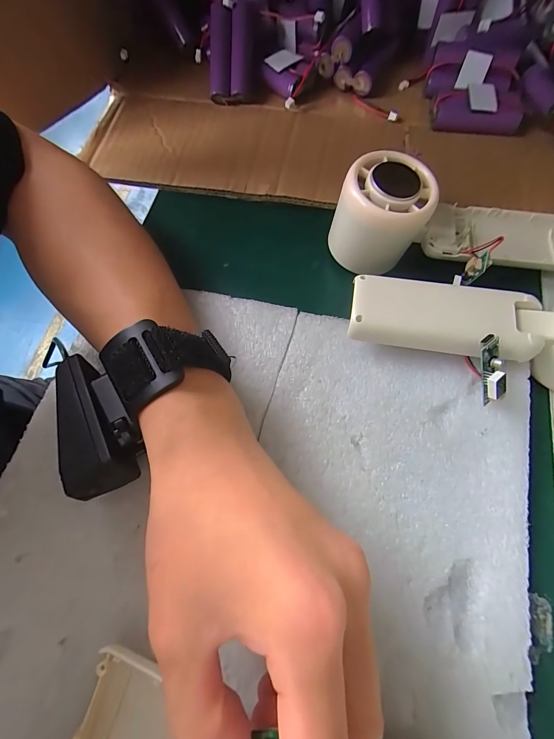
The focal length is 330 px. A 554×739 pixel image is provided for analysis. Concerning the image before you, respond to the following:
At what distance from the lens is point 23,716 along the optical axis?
146 mm

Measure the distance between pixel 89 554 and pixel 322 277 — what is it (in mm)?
222

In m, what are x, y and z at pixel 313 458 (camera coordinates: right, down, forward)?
(0.021, 0.050, 0.182)

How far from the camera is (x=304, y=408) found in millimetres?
191

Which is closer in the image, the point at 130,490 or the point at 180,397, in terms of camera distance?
the point at 180,397

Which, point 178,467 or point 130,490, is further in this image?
point 130,490

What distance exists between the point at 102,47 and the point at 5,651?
514 millimetres

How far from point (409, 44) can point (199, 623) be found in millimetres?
451

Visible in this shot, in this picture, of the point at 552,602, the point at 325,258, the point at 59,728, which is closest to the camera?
the point at 59,728

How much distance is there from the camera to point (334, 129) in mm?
278

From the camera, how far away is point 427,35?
293mm

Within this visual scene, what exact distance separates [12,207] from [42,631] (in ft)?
0.740

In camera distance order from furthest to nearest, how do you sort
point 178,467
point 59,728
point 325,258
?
1. point 325,258
2. point 59,728
3. point 178,467

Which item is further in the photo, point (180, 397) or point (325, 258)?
point (325, 258)

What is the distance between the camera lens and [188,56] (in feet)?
0.973

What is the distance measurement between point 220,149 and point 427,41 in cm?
22.0

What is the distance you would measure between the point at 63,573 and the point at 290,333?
17.8 cm

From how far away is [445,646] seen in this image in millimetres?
151

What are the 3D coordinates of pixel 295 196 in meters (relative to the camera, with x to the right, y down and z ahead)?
(0.015, -0.133, 0.251)

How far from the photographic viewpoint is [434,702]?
14.3 centimetres

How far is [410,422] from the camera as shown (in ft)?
0.609

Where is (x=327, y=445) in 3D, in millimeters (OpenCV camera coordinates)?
(29, 43, 184)

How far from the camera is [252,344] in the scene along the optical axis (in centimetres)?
20.5
